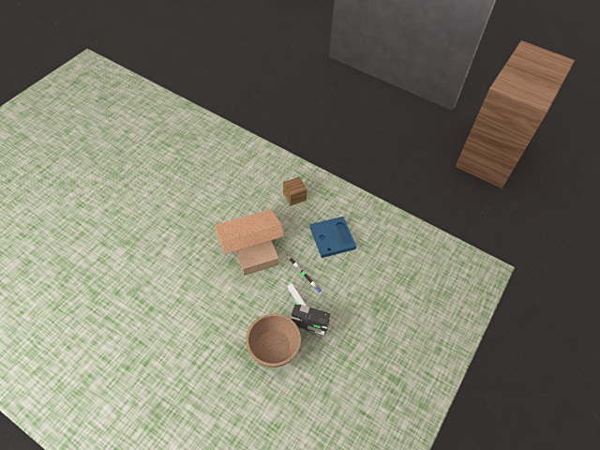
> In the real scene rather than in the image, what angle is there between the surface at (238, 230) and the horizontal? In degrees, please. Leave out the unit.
28
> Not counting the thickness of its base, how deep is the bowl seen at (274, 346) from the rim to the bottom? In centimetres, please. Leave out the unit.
4
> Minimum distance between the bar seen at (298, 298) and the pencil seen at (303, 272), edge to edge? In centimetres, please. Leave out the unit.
3
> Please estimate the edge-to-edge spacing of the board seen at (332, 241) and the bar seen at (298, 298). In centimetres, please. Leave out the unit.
10
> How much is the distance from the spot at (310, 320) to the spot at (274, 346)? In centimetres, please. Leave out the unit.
9
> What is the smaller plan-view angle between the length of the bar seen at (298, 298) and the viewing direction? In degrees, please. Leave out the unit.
34
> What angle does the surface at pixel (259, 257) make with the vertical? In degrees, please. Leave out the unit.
90
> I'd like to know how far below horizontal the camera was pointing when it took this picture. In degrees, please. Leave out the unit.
55
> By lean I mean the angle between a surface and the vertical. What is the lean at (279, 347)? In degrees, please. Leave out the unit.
90
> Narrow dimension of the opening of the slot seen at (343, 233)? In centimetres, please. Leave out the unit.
2
